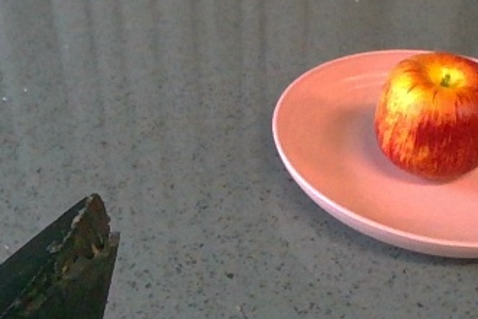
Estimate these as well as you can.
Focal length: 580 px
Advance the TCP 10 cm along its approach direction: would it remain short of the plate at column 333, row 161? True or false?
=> True
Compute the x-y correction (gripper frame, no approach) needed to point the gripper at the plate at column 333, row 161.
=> Right: 1.9 cm, then down: 15.0 cm
